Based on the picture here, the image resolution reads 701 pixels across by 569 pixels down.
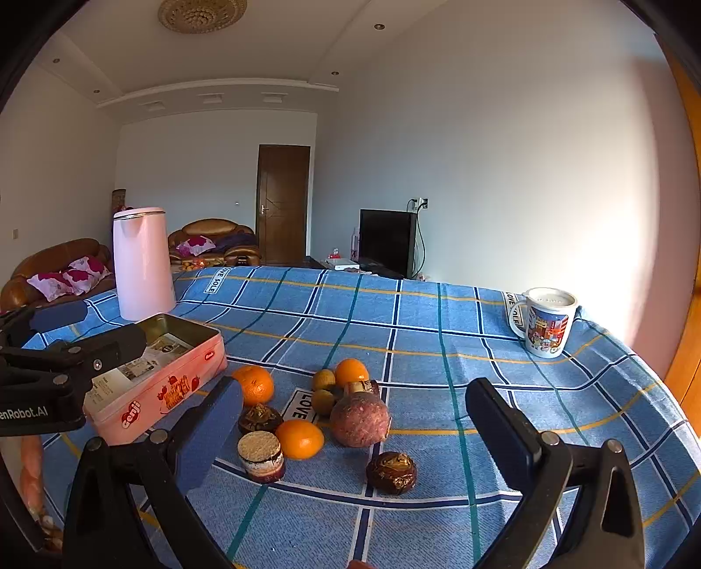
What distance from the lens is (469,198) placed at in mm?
1373

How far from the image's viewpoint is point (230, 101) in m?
2.955

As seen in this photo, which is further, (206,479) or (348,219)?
(348,219)

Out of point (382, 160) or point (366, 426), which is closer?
point (366, 426)

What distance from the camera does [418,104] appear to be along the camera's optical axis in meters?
1.595

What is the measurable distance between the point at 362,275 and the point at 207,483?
45.1 cm

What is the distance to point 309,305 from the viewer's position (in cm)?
48.8

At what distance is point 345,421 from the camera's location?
0.197 meters

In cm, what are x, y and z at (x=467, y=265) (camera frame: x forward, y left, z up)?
(146.7, -66.5, 21.5)

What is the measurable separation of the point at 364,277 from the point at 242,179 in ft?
13.670

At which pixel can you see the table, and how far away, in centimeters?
(438, 324), 45.2 centimeters

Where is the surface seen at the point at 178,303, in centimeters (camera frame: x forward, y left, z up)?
(50.6, 38.8, -0.3)

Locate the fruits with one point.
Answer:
(324,412)

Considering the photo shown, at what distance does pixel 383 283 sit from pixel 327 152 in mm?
3730

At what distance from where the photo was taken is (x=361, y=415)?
198 millimetres

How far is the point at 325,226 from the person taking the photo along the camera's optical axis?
379.6 cm

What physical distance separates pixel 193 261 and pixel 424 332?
3.159 meters

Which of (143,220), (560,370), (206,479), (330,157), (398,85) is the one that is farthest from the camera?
(330,157)

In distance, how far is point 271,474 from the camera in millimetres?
164
